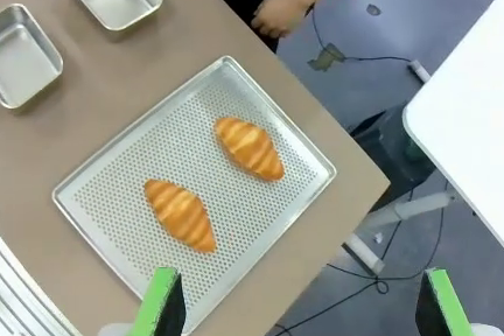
Question: Please work out how wide the bread at pixel (180,210) is.
Answer: 6.9 cm

Question: Longest side of the bread at pixel (180,210) — how long?
Answer: 12.3 cm

